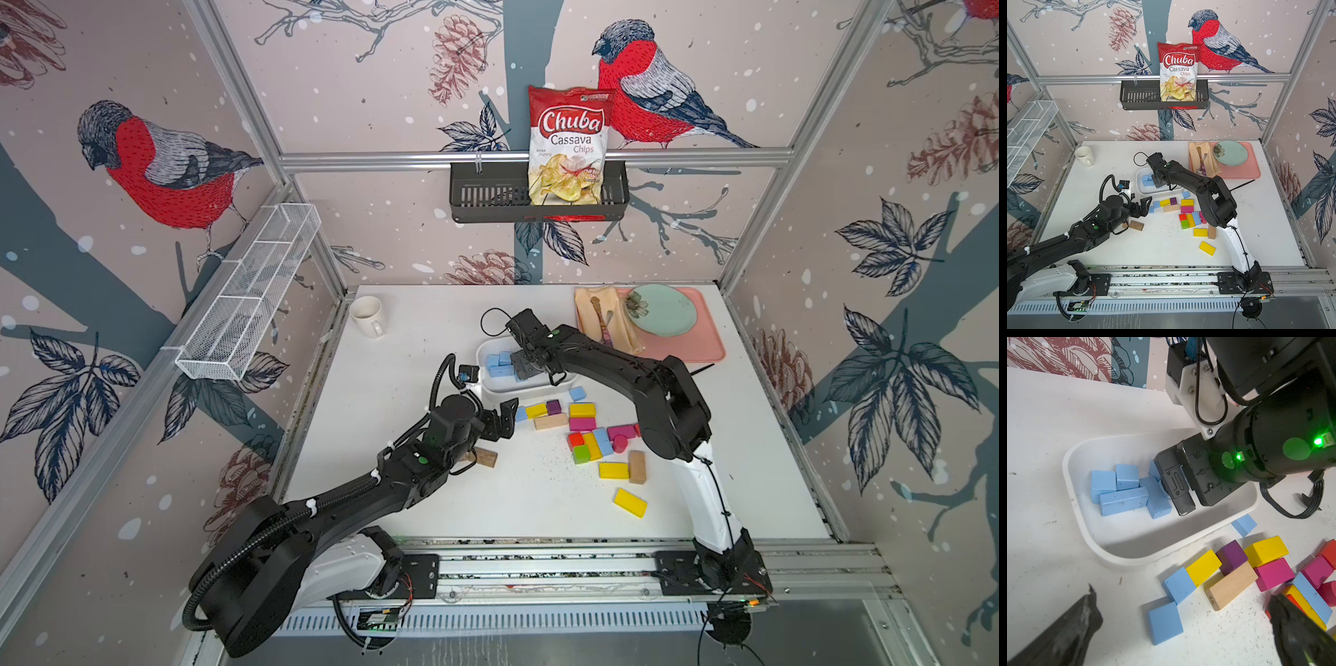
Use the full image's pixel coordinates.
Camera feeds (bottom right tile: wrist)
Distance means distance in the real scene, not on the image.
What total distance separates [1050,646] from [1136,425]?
366 millimetres

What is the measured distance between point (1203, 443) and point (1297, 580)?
239mm

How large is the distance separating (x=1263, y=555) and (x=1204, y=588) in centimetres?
9.6

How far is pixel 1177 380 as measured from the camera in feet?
0.581

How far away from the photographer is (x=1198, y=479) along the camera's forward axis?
0.579ft

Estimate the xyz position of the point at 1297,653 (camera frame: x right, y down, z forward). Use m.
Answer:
(0.054, 0.060, 0.076)

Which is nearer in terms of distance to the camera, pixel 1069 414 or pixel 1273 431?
pixel 1273 431

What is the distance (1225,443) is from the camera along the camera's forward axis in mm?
156

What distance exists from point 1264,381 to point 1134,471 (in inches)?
7.95

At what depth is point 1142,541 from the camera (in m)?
0.246

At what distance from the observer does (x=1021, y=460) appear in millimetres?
266

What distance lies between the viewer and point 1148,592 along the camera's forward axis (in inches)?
8.53

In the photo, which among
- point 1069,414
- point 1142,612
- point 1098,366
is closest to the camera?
point 1142,612

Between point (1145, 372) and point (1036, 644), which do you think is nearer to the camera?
point (1036, 644)

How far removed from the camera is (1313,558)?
316mm

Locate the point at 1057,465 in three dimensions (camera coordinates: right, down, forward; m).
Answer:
(-0.164, -0.049, 0.277)

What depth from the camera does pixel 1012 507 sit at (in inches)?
8.98
